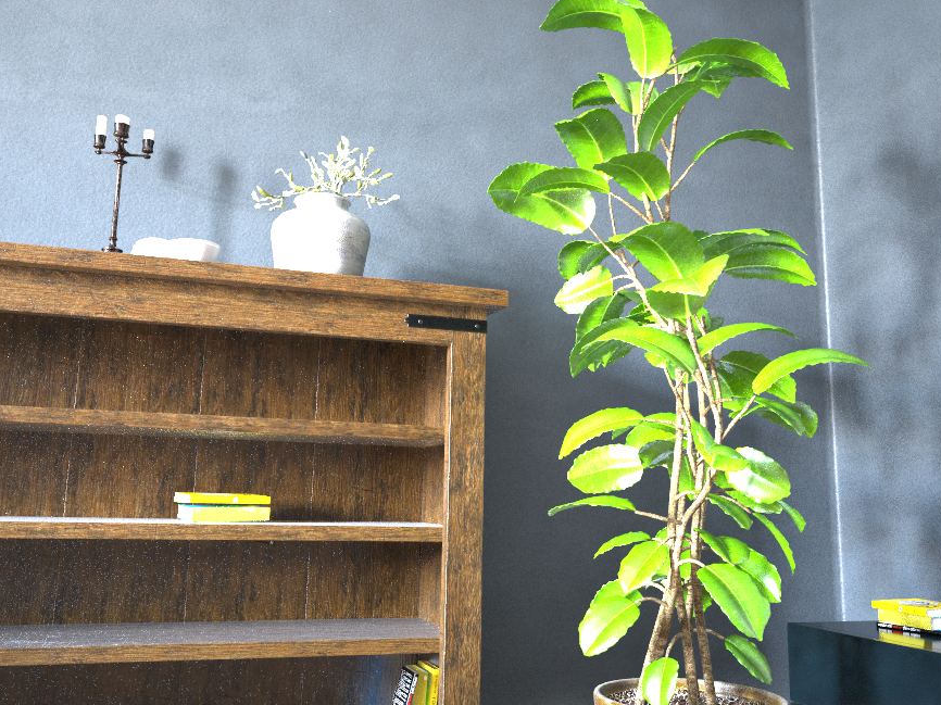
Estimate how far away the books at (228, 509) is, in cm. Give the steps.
Opposite edges: (176, 506), (270, 509)
Physical size ≈ 21.9 cm
Size in pixels = √((270 − 176)² + (509 − 506)²) = 94 px
Focal length ≈ 960 px
Depth = focal length × physical size / size in pixels = 960 × 21.9 / 94 = 223.7 cm
